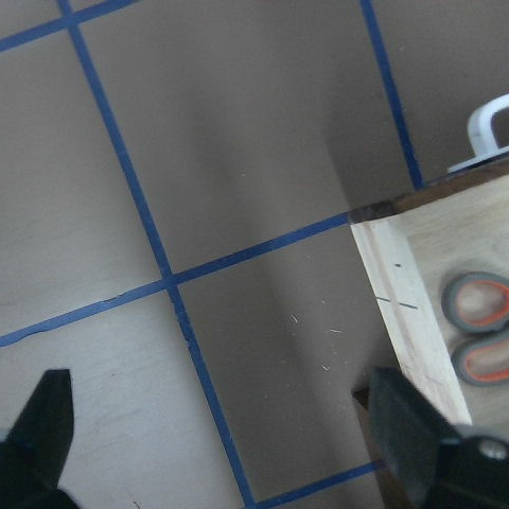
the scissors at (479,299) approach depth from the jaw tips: 7.0 in
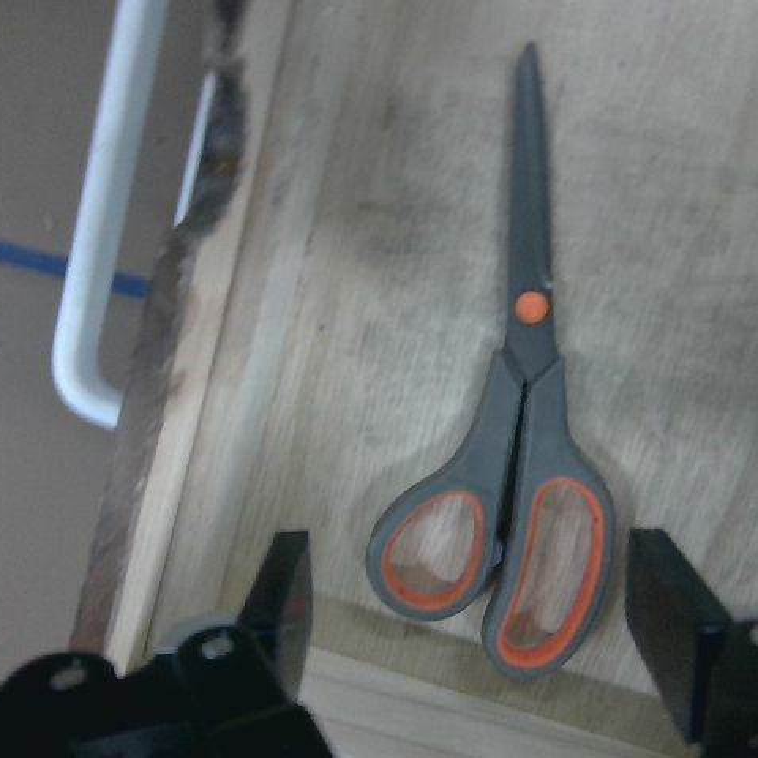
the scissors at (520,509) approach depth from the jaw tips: 2.8 in
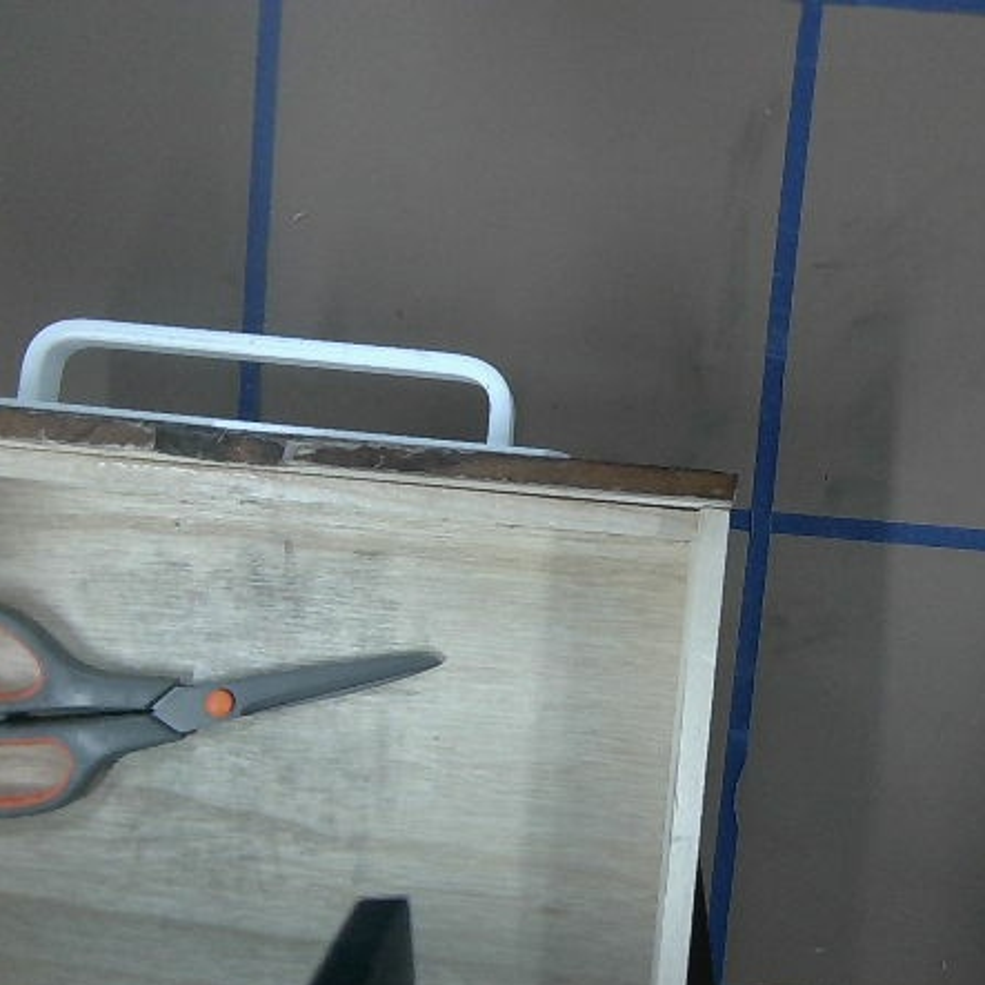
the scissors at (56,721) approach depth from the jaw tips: 8.1 in
